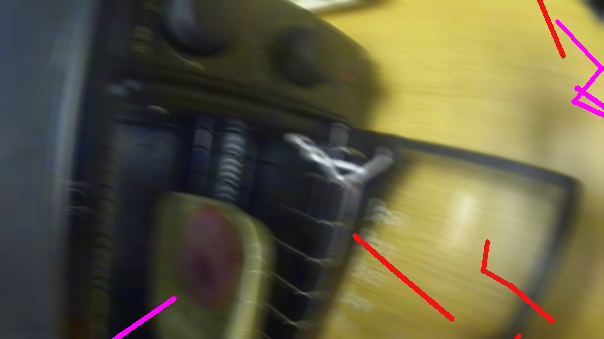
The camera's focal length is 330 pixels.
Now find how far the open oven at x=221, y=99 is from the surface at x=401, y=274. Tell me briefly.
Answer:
It comes to 15.8 centimeters.
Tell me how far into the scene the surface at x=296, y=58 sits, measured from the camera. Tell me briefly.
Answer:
About 15.9 centimeters from the camera.
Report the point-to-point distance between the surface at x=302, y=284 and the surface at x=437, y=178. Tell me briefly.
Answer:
approx 11.1 centimeters
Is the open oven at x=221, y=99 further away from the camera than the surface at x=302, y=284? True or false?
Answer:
false
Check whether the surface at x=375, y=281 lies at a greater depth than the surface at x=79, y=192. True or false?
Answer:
true
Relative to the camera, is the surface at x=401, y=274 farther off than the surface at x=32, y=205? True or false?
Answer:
false
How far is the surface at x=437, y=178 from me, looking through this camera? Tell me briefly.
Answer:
Roughly 19.3 centimeters from the viewpoint.
